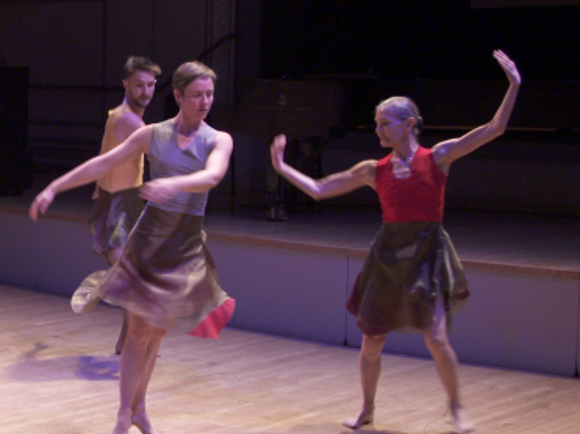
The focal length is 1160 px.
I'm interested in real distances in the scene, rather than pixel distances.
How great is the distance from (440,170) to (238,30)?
6.40m

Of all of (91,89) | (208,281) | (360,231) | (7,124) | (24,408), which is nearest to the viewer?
(208,281)

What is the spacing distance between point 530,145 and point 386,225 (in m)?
5.51

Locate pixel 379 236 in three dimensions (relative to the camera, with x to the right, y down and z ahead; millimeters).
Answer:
(346, 76, 4556)

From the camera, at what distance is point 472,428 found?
472 centimetres

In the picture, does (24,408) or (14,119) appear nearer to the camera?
(24,408)

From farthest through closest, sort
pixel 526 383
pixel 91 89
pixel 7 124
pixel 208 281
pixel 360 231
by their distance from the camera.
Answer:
pixel 91 89 > pixel 7 124 > pixel 360 231 > pixel 526 383 > pixel 208 281

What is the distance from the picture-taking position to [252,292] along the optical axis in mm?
6893

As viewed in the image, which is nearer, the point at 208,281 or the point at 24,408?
the point at 208,281

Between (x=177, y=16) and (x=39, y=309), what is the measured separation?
4.49 meters

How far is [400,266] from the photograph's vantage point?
14.7 ft

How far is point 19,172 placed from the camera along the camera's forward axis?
9.10 m

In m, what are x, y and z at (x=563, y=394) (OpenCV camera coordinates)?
(1.28, 0.83, 5.55)

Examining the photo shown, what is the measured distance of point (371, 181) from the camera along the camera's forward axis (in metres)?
4.54

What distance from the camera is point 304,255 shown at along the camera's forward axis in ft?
21.8

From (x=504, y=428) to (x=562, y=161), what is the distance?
16.6 feet

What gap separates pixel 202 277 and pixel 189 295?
82 mm

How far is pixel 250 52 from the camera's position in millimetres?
10630

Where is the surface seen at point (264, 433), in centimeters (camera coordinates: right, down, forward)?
(-10, 86, 463)

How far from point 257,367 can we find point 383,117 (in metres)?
1.92

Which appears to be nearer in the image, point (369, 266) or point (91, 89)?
point (369, 266)

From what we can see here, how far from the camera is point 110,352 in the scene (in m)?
6.11

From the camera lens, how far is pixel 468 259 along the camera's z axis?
622cm
